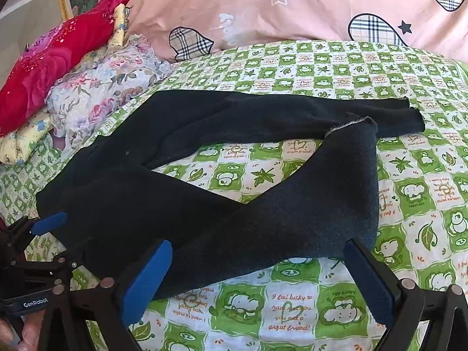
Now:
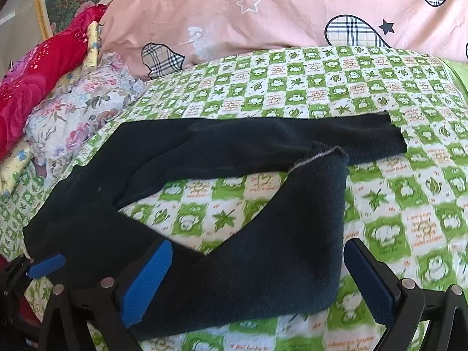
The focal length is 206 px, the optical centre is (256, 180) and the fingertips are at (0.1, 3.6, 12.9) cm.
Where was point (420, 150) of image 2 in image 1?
[436, 132]
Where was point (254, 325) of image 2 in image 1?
[297, 273]
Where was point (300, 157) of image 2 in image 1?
[334, 125]
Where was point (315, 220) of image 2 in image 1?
[354, 172]
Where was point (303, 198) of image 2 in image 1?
[341, 155]
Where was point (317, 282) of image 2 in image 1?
[360, 223]
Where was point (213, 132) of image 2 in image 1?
[250, 103]
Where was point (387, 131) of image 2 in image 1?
[408, 111]
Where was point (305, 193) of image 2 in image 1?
[342, 151]
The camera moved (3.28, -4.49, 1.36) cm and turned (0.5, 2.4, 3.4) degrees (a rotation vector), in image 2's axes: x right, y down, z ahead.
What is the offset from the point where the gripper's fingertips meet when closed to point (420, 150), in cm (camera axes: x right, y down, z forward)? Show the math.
In image 1: (436, 132)
Lens distortion: too large to triangulate
Depth ≈ 20.5 cm
Right of the camera ≈ 21.5 cm
Down from the camera ≈ -3.8 cm
Offset = (right, down, depth) − fingertips = (21.5, -3.8, 20.5) − (0.1, 3.6, 12.9) = (21.4, -7.4, 7.6) cm
Would closing now pinch that exact spot? no
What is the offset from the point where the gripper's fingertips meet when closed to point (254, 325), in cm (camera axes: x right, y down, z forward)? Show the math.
In image 1: (297, 273)
Lens distortion: too large to triangulate
Depth ≈ 14.0 cm
Right of the camera ≈ -0.2 cm
Down from the camera ≈ 12.1 cm
Offset = (right, down, depth) − fingertips = (-0.2, 12.1, 14.0) − (0.1, 3.6, 12.9) = (-0.3, 8.5, 1.1) cm
Would closing now pinch that exact spot? no
